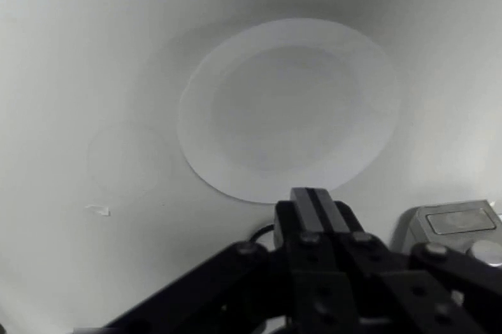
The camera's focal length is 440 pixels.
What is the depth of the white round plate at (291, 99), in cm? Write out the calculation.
True size ≈ 19.1 cm
Edge pixels: (177, 134), (396, 83)
Apparent size = sqrt((396 - 177)^2 + (134 - 83)^2) = 225 px
Depth = focal length * true size / apparent size = 440 * 19.1 / 225 = 37.4 cm
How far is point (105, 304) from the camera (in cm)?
57.0
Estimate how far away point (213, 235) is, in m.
0.49
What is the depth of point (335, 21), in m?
0.33
